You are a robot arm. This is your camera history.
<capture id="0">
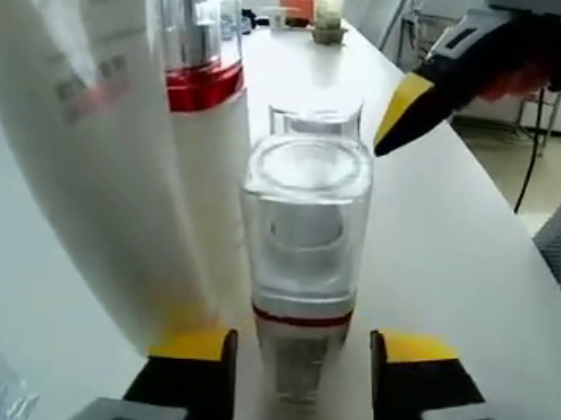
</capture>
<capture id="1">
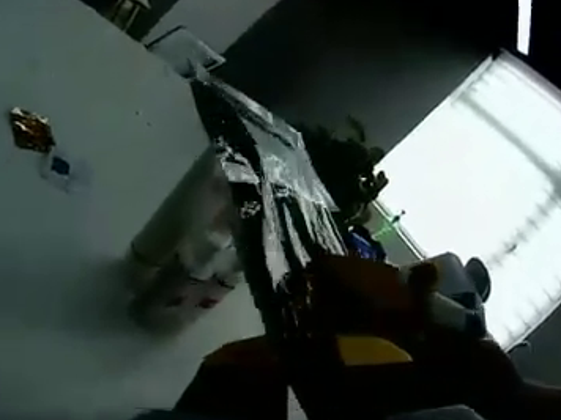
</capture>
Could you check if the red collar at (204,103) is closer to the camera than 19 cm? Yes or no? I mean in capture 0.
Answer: yes
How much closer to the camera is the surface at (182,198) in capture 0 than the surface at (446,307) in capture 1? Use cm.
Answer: 6.4
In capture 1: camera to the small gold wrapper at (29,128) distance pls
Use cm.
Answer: 30.8
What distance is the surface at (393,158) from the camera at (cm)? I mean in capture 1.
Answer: 256.0
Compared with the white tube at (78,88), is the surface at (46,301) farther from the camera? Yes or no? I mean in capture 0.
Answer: yes
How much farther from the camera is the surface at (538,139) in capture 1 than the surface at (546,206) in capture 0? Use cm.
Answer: 51.9
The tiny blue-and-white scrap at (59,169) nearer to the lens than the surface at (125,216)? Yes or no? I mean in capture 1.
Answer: yes
